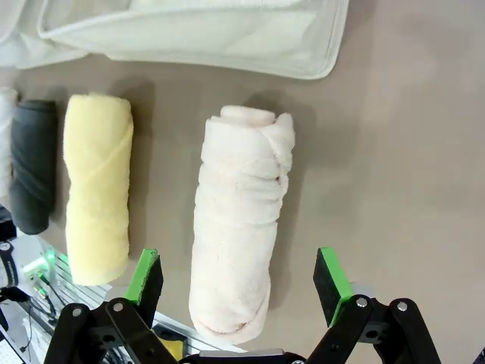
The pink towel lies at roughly 20.5 centimeters from the camera.
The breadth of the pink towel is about 6.8 centimeters.
